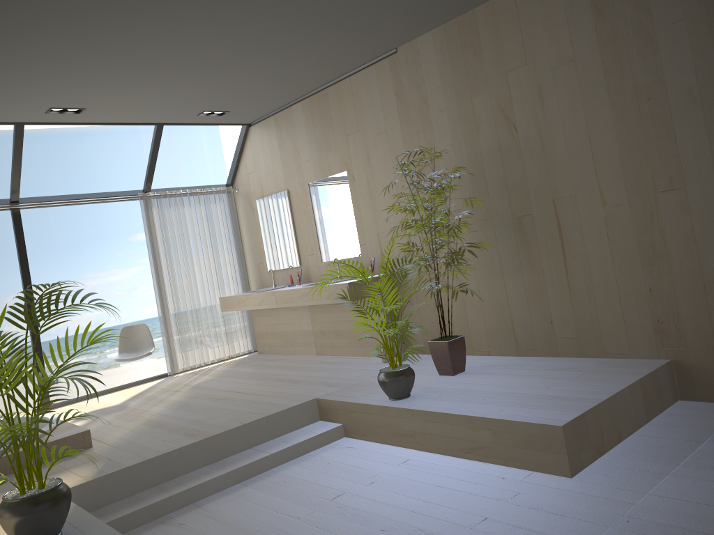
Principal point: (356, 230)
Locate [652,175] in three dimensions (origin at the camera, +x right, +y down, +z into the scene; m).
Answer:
(1.90, -0.35, 3.96)

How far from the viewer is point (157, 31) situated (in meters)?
4.22

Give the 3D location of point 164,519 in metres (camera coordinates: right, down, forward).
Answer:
(-1.09, 1.63, 3.49)

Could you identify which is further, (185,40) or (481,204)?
(481,204)

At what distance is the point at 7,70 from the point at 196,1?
1638 millimetres

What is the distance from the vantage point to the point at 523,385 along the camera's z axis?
3.99 meters

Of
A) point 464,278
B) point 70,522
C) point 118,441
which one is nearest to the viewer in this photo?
point 70,522

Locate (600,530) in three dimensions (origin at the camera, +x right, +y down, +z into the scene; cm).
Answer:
(101, 124, 255)

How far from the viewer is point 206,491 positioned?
146 inches

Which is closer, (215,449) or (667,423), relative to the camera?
(667,423)

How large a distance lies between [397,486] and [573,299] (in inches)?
76.9

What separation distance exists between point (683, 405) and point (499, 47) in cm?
280

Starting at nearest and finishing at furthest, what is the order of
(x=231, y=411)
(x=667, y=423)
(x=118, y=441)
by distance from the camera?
1. (x=667, y=423)
2. (x=118, y=441)
3. (x=231, y=411)

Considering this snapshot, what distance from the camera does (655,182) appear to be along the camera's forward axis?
3.95 meters

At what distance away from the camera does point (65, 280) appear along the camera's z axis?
15814 mm

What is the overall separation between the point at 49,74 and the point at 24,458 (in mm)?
2748

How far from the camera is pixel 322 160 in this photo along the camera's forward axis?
21.1 ft

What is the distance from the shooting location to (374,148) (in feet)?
19.1

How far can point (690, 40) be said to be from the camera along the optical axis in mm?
3705

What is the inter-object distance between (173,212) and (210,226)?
1.65 ft

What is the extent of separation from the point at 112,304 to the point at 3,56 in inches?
517

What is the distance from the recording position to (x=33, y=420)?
271cm

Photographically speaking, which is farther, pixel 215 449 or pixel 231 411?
pixel 231 411
